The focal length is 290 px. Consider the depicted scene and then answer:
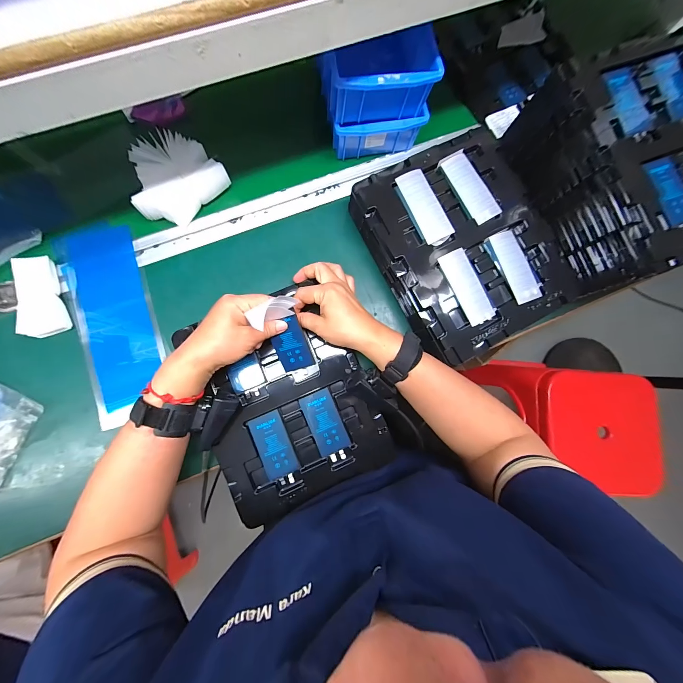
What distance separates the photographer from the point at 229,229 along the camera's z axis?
1.413 feet

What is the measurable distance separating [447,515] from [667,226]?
16.35 inches

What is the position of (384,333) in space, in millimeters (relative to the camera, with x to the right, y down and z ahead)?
(51, -9, 346)

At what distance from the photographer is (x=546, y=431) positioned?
69.3 centimetres

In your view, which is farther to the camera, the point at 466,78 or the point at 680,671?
the point at 466,78

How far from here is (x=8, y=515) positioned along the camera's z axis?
0.424 m

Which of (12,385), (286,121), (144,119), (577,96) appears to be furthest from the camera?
(286,121)

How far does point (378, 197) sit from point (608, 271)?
31.8 cm

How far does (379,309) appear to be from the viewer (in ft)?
1.402

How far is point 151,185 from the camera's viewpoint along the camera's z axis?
38.4 cm

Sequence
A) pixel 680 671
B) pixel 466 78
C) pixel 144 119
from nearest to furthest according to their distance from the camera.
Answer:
pixel 680 671
pixel 144 119
pixel 466 78

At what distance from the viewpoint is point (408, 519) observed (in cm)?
25.0

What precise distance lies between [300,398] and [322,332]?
0.103 m

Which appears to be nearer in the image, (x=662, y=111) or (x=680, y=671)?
(x=680, y=671)

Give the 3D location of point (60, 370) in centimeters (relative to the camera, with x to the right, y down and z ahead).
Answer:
(-37.2, 3.8, 38.3)

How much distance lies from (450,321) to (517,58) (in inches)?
18.73

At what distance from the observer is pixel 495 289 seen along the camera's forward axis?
39.8cm

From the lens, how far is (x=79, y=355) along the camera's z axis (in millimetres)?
384

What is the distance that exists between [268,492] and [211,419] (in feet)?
0.410

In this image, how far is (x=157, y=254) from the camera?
16.44 inches

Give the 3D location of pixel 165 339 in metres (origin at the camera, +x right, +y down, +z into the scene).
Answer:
(-0.240, -0.002, 0.396)

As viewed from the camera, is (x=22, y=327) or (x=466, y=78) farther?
(x=466, y=78)

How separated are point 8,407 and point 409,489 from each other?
49.8 cm
